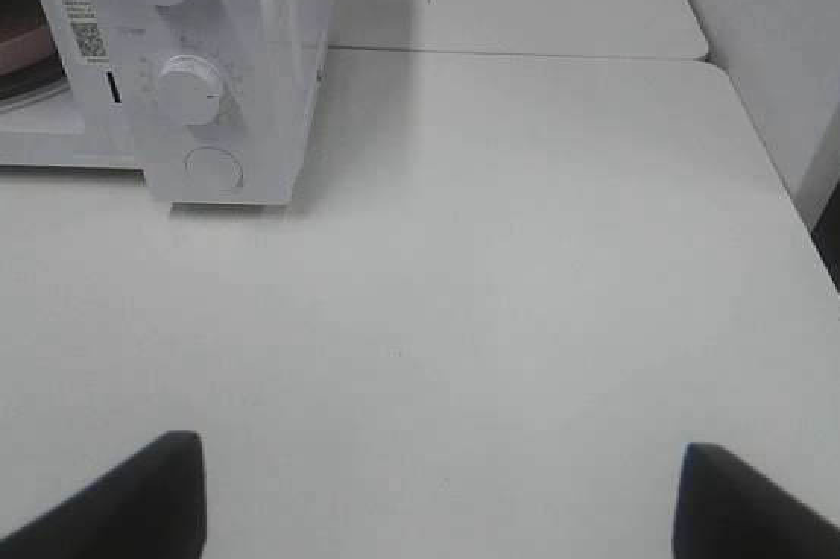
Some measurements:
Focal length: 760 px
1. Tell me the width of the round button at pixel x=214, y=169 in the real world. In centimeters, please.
Just about 3.6 cm.
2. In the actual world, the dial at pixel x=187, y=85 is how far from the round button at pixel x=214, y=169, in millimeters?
Around 70 mm.
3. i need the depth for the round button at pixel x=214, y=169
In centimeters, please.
Approximately 49.3 cm.
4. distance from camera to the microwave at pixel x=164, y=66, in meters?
Maybe 0.439 m.
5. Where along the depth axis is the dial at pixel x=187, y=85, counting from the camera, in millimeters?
The dial at pixel x=187, y=85 sits about 434 mm away.
